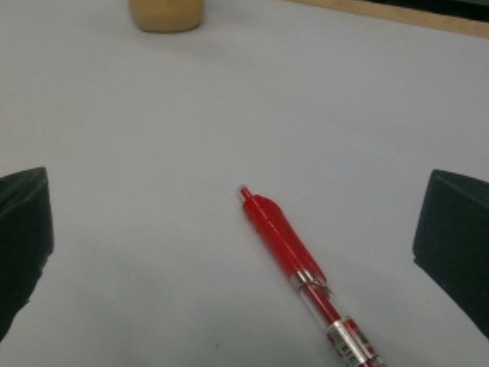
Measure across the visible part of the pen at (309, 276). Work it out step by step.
Physical span ≈ 1.4 cm
Opposite edges: (295, 287), (321, 269)
Span in the image = √((321 − 295)² + (287 − 269)²) = 32 px
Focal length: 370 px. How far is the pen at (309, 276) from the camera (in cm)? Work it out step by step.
Distance = focal length × physical span / span in the image = 370 × 1.4 / 32 = 16.2 cm
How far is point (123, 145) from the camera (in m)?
0.226
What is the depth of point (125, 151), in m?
0.223
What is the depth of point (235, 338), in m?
0.145
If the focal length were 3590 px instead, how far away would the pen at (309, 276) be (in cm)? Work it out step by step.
Distance = focal length × physical span / span in the image = 3590 × 1.4 / 32 = 157.1 cm
